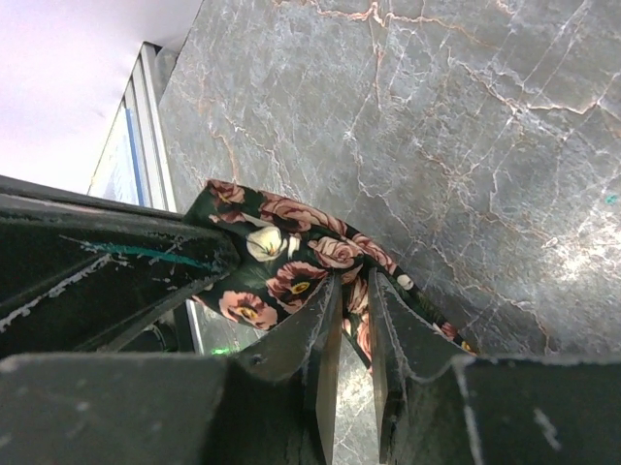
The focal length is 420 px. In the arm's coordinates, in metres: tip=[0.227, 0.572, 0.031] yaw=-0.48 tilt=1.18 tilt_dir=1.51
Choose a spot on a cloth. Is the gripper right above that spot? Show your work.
Cloth: pixel (296, 244)
Going straight down, the gripper lands at: (354, 280)
Error right in the picture ≈ -0.005 m
Error up in the picture ≈ 0.011 m
Picture right, in the arm's axes = (cos(yaw), sin(yaw)) = (cos(-0.48), sin(-0.48)) = (0.887, -0.462)
Picture up, in the arm's axes = (-sin(yaw), cos(yaw)) = (0.462, 0.887)
Move = error right × picture right + error up × picture up = -0.005 × (0.887, -0.462) + 0.011 × (0.462, 0.887) = (0.001, 0.012) m
Goal = tip + move = (0.227, 0.572) + (0.001, 0.012) = (0.228, 0.584) m
Distance to move = √(0.001² + 0.012²) = 0.012 m
Lined up (within 0.02 m)? 0.012 < 0.02, so yes
